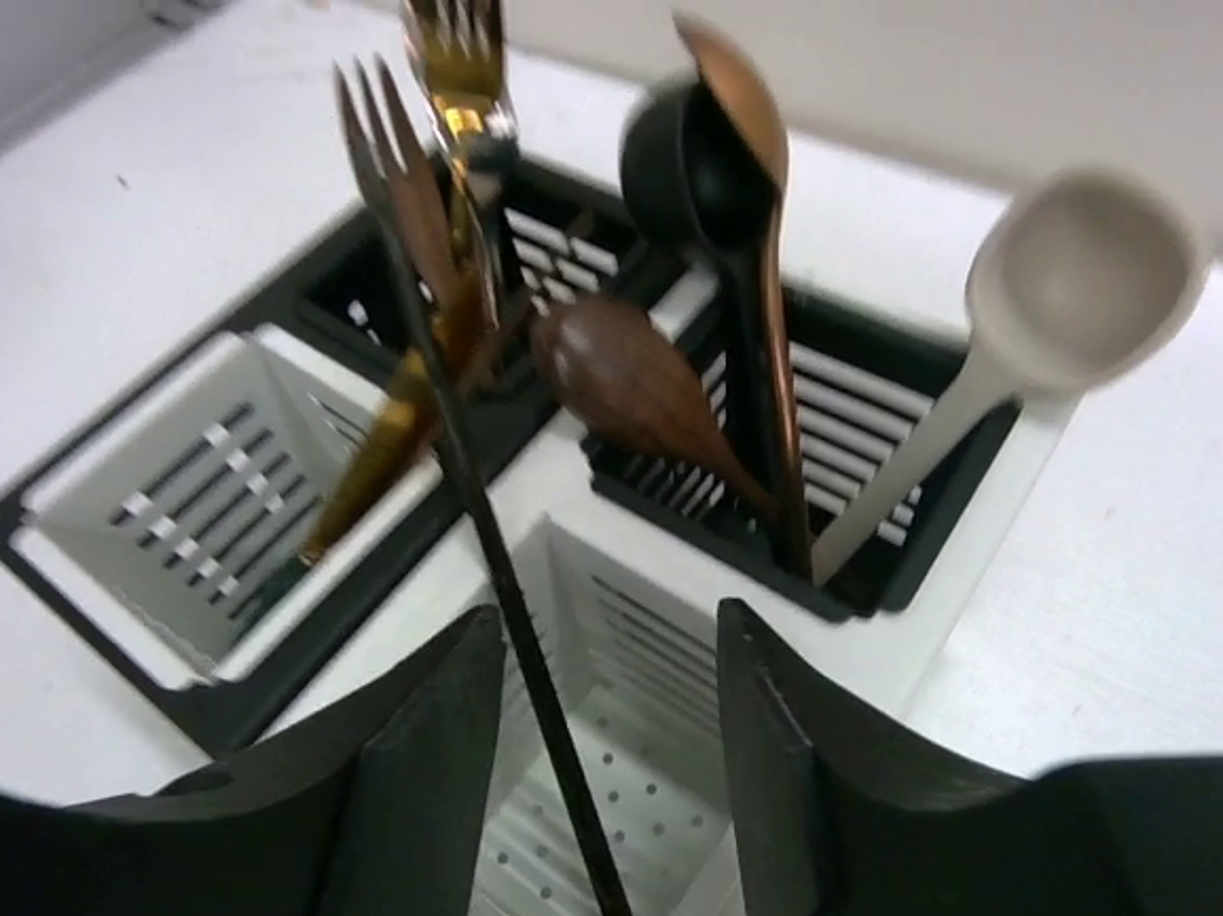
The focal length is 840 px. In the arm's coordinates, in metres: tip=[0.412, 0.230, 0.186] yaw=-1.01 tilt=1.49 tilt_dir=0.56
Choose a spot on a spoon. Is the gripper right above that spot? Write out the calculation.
Spoon: pixel (618, 375)
Spot straight below the gripper: (653, 826)
Gap right in the picture ≈ 0.001 m
Gap up in the picture ≈ 0.069 m
Picture right, in the arm's axes = (cos(yaw), sin(yaw)) = (cos(-1.01), sin(-1.01)) = (0.532, -0.847)
Picture up, in the arm's axes = (-sin(yaw), cos(yaw)) = (0.847, 0.532)
Move = gap right × picture right + gap up × picture up = 0.001 × (0.532, -0.847) + 0.069 × (0.847, 0.532) = (0.059, 0.036) m
Goal = tip + move = (0.412, 0.230) + (0.059, 0.036) = (0.471, 0.266) m
Length of the move = √(0.059² + 0.036²) = 0.069 m
Lined up (within 0.02 m)? 0.069 ≥ 0.02, so no
